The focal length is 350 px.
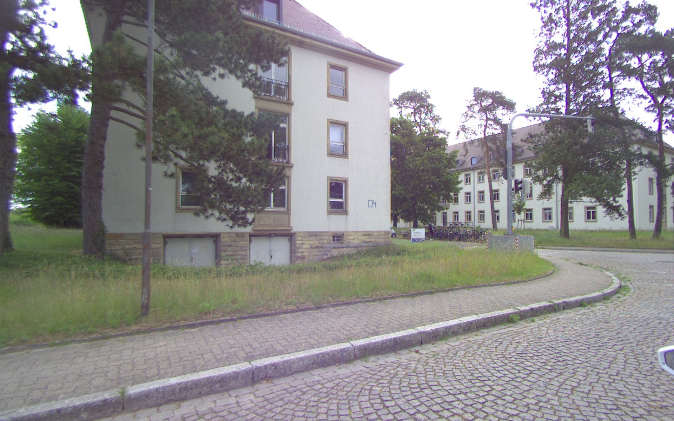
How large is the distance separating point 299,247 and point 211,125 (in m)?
12.5

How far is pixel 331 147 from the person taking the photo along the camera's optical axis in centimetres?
2495

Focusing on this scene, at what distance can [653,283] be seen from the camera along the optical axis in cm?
939

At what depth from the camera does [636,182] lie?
147 ft

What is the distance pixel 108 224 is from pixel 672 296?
63.2 ft

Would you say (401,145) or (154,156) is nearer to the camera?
(154,156)

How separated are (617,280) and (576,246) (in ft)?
47.8

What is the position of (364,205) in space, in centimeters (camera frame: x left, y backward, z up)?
(-164, -2262, 50)

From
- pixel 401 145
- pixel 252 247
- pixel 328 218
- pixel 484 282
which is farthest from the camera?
pixel 401 145

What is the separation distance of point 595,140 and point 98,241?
30.3m

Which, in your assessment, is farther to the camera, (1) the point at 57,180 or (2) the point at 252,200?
(1) the point at 57,180

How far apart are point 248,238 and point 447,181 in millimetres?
23362

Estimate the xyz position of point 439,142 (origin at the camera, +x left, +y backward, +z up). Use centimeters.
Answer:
(-1022, -3537, 689)

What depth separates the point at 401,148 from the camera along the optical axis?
119 feet

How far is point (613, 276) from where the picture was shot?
11.0m

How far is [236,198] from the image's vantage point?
420 inches

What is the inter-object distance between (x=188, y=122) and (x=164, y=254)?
35.3 feet

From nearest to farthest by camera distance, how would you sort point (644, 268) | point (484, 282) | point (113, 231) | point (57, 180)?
point (484, 282)
point (644, 268)
point (113, 231)
point (57, 180)

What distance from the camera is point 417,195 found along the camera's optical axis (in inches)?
1501

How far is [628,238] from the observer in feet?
90.8

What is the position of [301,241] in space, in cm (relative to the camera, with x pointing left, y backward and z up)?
(222, -2021, -158)

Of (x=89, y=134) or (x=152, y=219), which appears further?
(x=152, y=219)

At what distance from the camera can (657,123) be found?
95.7 ft
